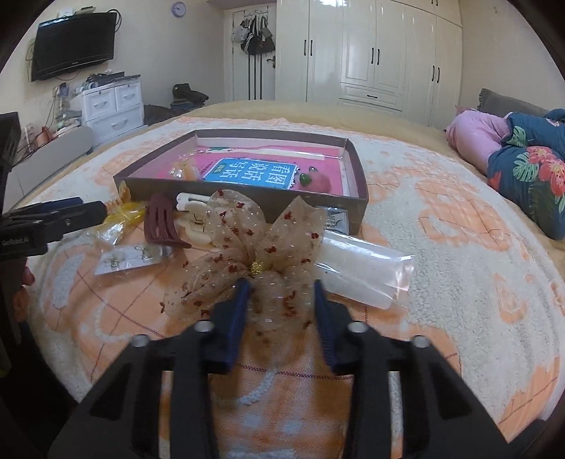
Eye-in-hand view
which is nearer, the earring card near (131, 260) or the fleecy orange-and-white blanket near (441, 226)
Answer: earring card
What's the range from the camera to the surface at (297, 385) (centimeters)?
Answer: 8.9
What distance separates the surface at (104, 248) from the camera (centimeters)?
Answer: 16.0
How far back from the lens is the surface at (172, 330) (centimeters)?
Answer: 10.8
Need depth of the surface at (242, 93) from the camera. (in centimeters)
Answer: 284.7
